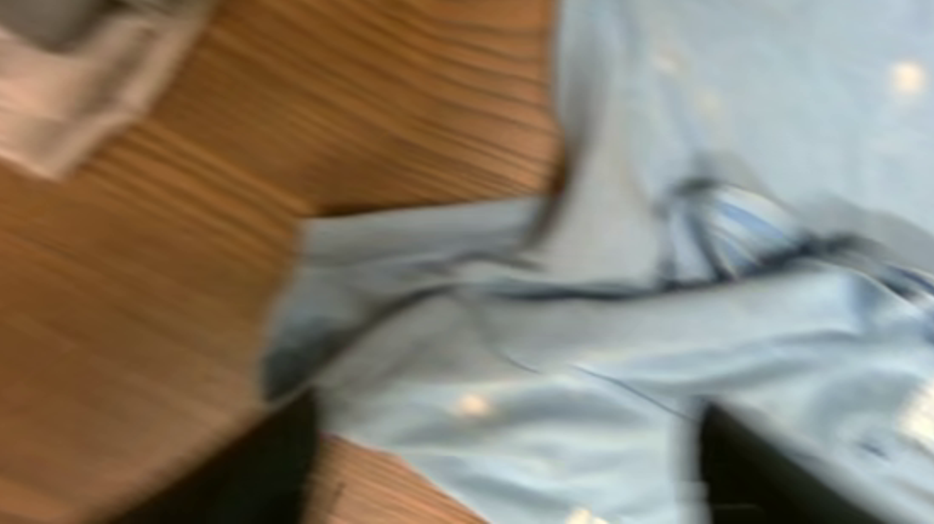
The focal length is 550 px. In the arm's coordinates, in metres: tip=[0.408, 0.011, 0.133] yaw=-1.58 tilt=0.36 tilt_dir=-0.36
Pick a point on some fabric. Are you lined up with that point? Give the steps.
Fabric: at (807, 62)
Where the gripper would land: (468, 262)
Gap right in the image ≈ 0.146 m
Gap up in the image ≈ 0.085 m
Image right, in the arm's axes = (cos(yaw), sin(yaw)) = (cos(-1.58), sin(-1.58)) = (-0.009, -1.000)
Image up, in the arm's axes = (-sin(yaw), cos(yaw)) = (1.000, -0.009)
Move = gap right * image right + gap up * image up = 0.146 * (-0.009, -1.000) + 0.085 * (1.000, -0.009) = (0.084, -0.147) m
Target = tip + move = (0.408, 0.011) + (0.084, -0.147) = (0.492, -0.136) m
Distance to move = sqrt(0.084^2 + (-0.147)^2) = 0.169 m
Lined up (within 0.02 m)? 0.169 >= 0.02, so no
